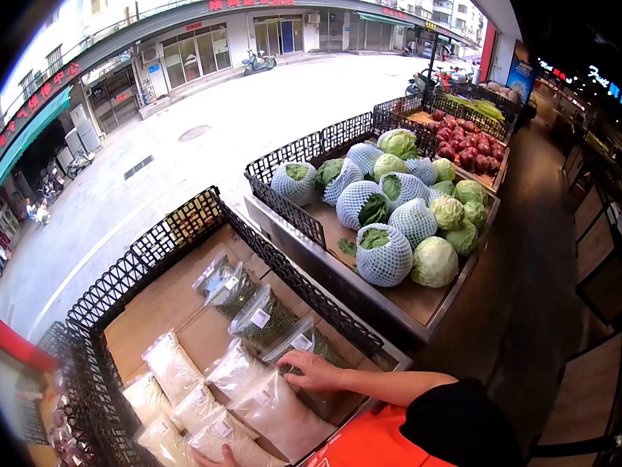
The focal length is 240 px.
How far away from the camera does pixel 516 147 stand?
1828 millimetres

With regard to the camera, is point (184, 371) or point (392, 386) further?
point (184, 371)

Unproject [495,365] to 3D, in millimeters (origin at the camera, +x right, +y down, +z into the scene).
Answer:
(1044, 739, 899)

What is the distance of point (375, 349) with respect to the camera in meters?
0.524

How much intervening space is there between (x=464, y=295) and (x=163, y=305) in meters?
1.487

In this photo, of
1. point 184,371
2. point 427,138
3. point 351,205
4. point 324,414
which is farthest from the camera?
point 427,138

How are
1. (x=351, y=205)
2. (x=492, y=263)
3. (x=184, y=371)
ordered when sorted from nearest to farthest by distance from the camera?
(x=184, y=371) < (x=351, y=205) < (x=492, y=263)

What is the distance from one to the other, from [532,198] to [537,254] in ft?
2.159

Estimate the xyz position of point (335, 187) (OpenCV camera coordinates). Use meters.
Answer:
(0.082, -0.153, 0.791)

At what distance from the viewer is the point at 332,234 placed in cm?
78.8

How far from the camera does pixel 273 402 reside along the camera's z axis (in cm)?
38.8

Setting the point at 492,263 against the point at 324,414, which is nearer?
the point at 324,414

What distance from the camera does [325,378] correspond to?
1.203ft

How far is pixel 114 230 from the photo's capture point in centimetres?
202.4

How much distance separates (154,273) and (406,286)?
785 mm

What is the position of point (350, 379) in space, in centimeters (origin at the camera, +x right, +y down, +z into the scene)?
(6.5, 25.2, 35.5)

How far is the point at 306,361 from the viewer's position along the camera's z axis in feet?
1.286

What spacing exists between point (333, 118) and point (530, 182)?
280.4cm

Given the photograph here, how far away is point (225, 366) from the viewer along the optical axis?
47.9 cm

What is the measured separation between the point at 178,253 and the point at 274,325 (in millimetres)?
442

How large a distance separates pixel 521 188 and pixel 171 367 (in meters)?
2.781

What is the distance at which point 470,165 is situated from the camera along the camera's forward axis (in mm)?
971
